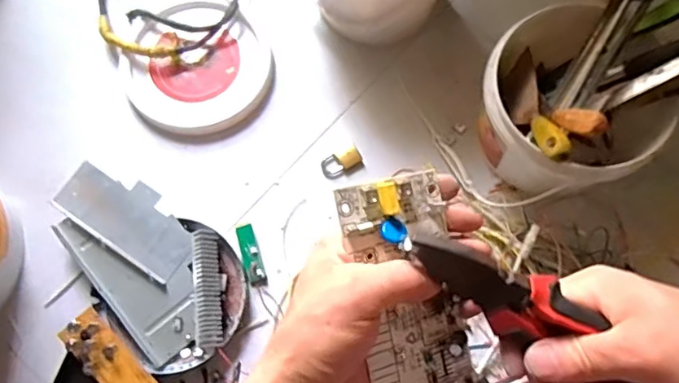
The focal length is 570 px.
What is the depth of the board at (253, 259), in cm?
79.7
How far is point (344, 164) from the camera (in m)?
0.837
